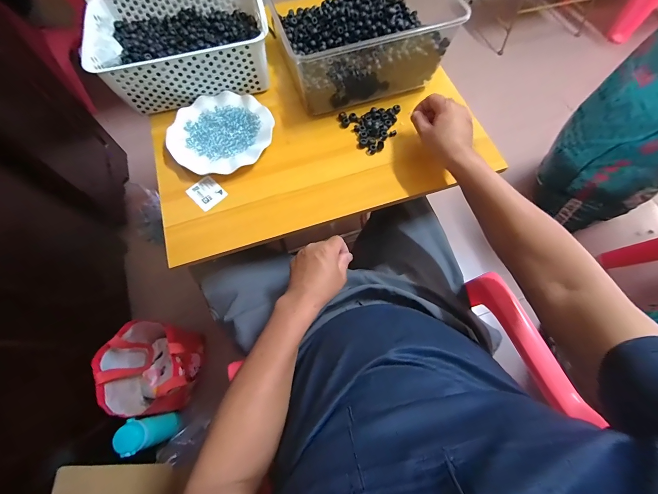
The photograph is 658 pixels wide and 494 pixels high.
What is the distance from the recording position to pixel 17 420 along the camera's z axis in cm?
51.5

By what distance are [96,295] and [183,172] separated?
53.7 centimetres

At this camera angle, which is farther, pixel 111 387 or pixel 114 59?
pixel 111 387

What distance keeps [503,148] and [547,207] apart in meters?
0.612

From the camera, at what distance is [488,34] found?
1375 millimetres

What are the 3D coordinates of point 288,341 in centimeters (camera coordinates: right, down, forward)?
(-5.2, 12.2, 39.8)

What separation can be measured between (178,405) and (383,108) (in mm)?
854

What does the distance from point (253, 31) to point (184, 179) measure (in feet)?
1.076

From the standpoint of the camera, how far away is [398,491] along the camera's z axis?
0.689ft

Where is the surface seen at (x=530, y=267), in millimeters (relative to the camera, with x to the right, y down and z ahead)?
(249, 25, 380)

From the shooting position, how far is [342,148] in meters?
0.569

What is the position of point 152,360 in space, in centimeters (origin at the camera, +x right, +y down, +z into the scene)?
(-46.7, 30.0, 81.0)

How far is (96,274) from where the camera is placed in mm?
857

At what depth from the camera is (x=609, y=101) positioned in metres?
0.762

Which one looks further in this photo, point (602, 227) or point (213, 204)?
point (602, 227)

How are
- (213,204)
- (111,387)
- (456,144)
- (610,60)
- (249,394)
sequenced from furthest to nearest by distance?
1. (610,60)
2. (111,387)
3. (213,204)
4. (456,144)
5. (249,394)

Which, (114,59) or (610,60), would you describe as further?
(610,60)

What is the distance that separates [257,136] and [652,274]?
4.241 feet

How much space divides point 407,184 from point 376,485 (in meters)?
0.463

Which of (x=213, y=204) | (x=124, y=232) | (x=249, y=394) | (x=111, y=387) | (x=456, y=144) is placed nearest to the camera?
(x=249, y=394)

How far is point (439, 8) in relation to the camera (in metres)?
1.452

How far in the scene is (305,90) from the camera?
0.530m

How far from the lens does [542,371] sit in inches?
16.45
